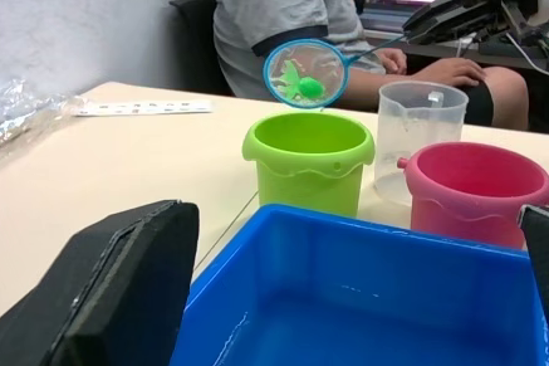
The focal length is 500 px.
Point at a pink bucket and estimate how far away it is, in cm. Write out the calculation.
Position in the image: (469, 200)
Opposite edges: (405, 179), (546, 205)
Size in the image = √((546 − 405)² + (205 − 179)²) = 143 px
Actual size ≈ 10.8 cm
Distance = focal length × actual size ÷ size in the image = 500 × 10.8 ÷ 143 = 37.8 cm
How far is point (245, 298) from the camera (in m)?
0.33
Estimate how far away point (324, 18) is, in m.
1.01
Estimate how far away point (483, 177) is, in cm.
45.6
